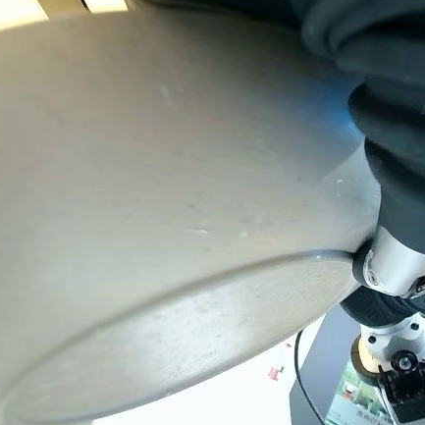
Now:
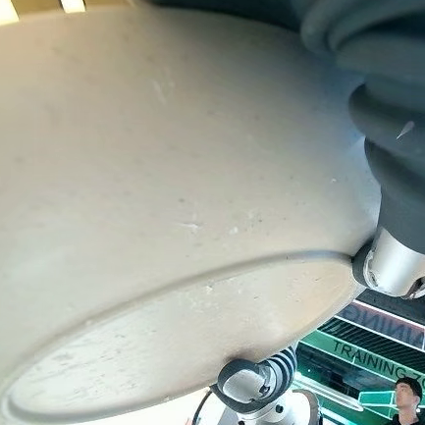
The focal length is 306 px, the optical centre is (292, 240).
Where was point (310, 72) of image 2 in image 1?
moved
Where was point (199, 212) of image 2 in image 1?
moved
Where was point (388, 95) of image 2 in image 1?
on the gripper
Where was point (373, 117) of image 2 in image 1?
on the gripper
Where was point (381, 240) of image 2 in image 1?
on the gripper
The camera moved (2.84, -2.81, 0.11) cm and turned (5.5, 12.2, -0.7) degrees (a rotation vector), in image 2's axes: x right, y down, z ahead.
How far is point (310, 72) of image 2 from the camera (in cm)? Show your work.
In image 1: it moved, so can't triangulate
Estimated depth ~ 7.3 cm
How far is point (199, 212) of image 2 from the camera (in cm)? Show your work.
In image 1: it moved, so can't triangulate
Estimated depth ~ 8.8 cm
